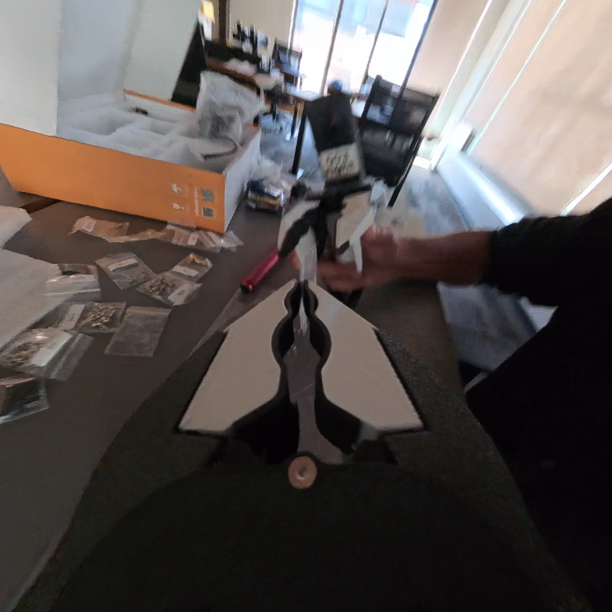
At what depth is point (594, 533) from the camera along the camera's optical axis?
198 millimetres

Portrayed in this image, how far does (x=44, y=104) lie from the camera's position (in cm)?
28.7

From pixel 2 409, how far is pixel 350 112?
0.366 metres

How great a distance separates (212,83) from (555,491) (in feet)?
2.530

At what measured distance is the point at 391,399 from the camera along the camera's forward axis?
0.232 ft

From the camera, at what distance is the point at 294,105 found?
11.375 feet

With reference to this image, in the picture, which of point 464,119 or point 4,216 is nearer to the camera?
point 4,216

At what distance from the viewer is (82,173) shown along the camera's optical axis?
33.7cm

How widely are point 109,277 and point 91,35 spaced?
0.394 meters

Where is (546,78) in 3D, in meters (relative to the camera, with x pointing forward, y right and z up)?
(2.543, 2.385, 2.252)

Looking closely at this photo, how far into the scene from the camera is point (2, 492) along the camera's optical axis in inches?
6.19

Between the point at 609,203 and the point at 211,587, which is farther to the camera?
the point at 609,203

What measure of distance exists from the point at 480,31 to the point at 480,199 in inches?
136.43

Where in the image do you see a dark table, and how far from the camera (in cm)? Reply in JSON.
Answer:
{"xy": [99, 414], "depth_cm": 19.7}

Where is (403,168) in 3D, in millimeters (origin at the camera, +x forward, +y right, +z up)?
(2004, 760, 1076)

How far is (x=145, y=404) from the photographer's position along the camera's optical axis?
0.227 feet

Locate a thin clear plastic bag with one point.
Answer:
(307, 265)

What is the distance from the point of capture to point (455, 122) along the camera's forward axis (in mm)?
4543

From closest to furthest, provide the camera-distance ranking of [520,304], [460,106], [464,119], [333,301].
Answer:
[333,301], [520,304], [464,119], [460,106]
